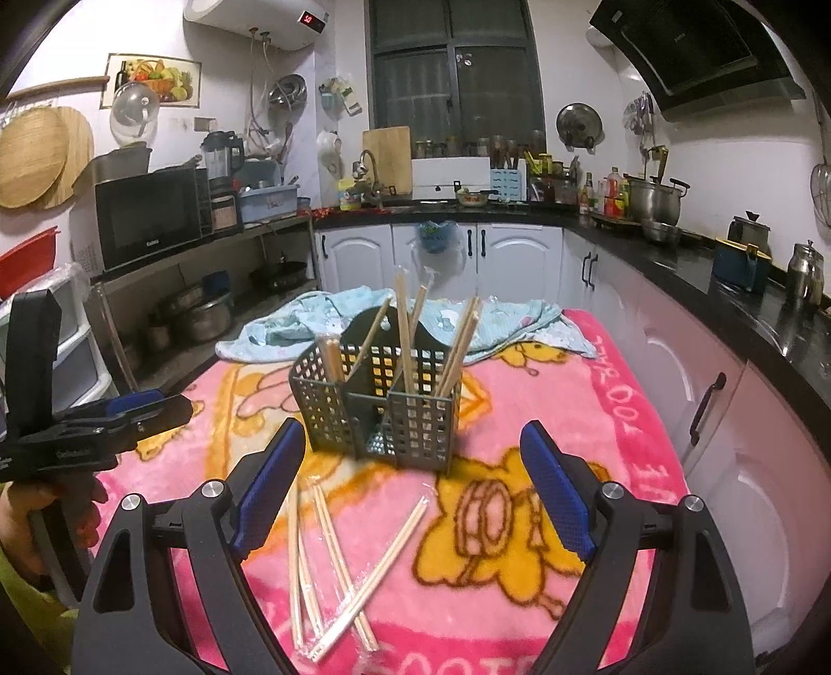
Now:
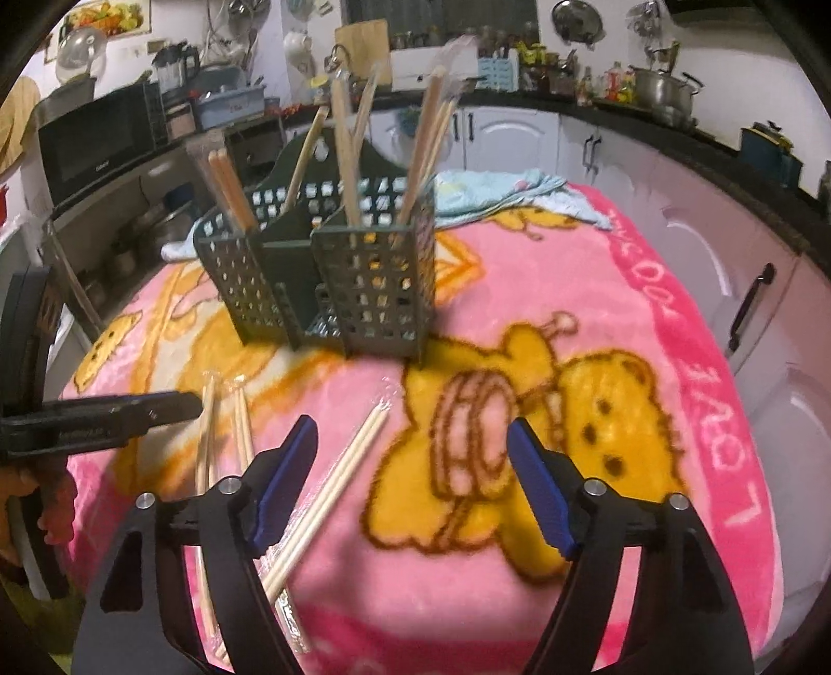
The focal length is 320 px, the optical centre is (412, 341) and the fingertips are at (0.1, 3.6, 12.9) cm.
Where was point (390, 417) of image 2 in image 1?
[428, 509]
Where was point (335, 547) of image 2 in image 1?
[395, 585]
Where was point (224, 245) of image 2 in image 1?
[317, 386]
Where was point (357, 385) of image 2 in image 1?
[405, 488]
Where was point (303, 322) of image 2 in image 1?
[365, 441]
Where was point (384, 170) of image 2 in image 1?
[429, 344]
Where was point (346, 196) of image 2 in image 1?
[404, 364]
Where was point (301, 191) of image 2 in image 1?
[369, 350]
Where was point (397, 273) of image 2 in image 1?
[438, 422]
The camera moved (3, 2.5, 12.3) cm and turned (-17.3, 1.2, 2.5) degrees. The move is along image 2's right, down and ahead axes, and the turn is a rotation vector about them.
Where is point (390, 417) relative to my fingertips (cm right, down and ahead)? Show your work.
Match in image 1: (428, 509)
Lens distortion: too large to triangulate
Depth by eye ≈ 20.4 cm
Right of the camera ≈ -1.4 cm
Down from the camera ≈ 5.0 cm
From the fingertips = (right, down, depth) - fingertips = (-1.4, 5.0, 20.4) - (0.1, 3.6, 12.9) = (-1.5, 1.4, 7.5) cm
Would closing now pinch that exact spot? no
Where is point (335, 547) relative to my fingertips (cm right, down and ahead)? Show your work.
Match in image 1: (395, 585)
Lens distortion: too large to triangulate
Depth by eye ≈ 14.4 cm
Right of the camera ≈ -4.2 cm
Down from the camera ≈ 11.2 cm
From the fingertips = (right, down, depth) - fingertips = (-4.2, 11.2, 14.4) - (0.1, 3.6, 12.9) = (-4.3, 7.6, 1.5) cm
Would closing now pinch that exact spot? no
